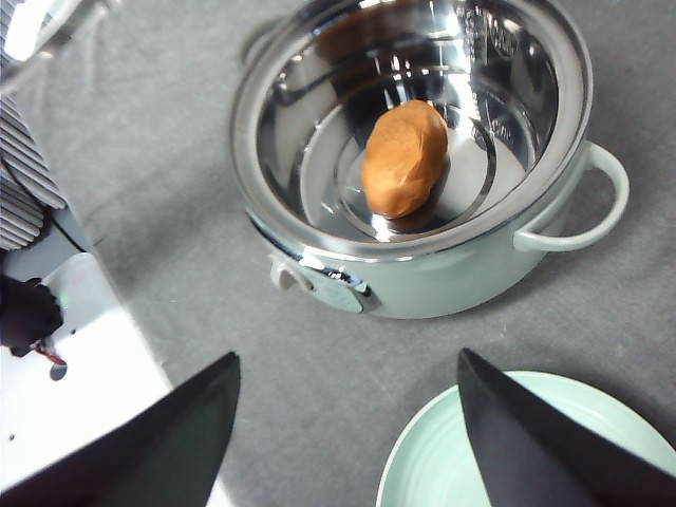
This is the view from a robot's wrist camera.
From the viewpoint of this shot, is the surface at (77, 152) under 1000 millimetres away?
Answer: Yes.
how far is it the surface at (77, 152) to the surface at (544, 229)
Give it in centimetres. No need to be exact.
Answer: 53 centimetres.
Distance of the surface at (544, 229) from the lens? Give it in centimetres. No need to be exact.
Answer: 28 centimetres.
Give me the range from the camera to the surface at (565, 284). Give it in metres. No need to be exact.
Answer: 0.37 metres.
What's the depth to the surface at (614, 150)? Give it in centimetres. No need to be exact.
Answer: 40 centimetres.
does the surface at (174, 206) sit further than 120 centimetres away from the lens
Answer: No.
